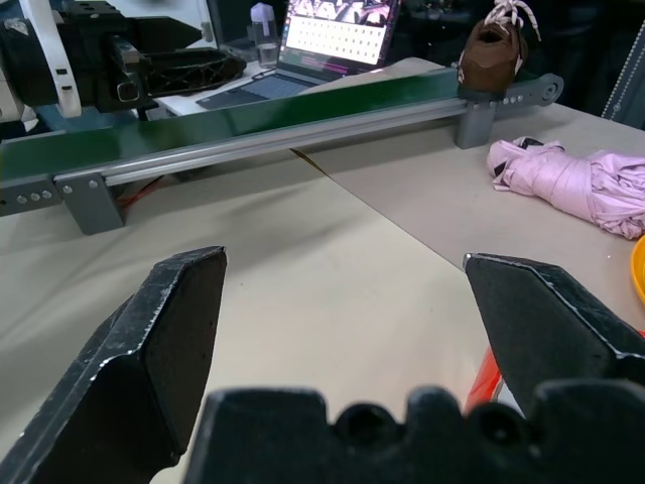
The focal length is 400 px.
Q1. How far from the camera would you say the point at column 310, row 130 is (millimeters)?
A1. About 399 mm

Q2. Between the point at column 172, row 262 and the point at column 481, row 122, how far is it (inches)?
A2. About 19.2 in

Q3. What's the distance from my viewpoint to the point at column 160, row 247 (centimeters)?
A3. About 39.7 cm

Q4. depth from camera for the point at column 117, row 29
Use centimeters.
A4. About 25.4 cm

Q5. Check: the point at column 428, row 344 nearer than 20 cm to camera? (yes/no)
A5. No

